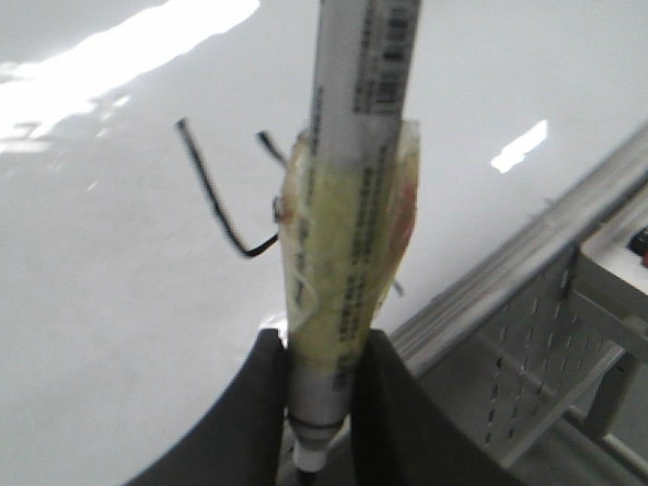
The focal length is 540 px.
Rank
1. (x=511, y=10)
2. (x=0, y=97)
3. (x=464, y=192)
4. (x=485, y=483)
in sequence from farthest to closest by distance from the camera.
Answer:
(x=511, y=10), (x=464, y=192), (x=0, y=97), (x=485, y=483)

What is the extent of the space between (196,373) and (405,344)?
3.22 inches

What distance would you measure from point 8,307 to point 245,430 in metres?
0.137

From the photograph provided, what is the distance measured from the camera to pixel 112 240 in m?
0.192

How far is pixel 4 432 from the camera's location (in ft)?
0.566

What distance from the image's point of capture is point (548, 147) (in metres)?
0.264

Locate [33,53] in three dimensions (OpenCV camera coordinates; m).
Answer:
(-0.105, -0.069, 0.194)

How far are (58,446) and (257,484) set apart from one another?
141 millimetres

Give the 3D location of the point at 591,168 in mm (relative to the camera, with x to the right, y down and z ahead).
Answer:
(133, -37, 269)

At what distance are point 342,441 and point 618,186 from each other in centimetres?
19.1

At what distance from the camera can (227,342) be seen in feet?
0.654

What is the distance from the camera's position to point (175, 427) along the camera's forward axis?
189 mm

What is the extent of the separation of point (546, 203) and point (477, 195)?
1.46 inches

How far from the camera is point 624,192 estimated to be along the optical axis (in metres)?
0.268

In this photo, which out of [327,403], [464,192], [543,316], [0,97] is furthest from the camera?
[543,316]

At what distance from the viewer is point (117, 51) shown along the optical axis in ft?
0.668

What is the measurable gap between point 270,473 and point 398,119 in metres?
0.055

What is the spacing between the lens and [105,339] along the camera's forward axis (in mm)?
186

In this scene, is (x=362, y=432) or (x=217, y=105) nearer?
(x=362, y=432)

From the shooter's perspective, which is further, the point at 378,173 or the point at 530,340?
the point at 530,340

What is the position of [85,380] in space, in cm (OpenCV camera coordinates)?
(-7.9, 4.5, 18.2)

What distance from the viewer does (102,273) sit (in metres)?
0.189
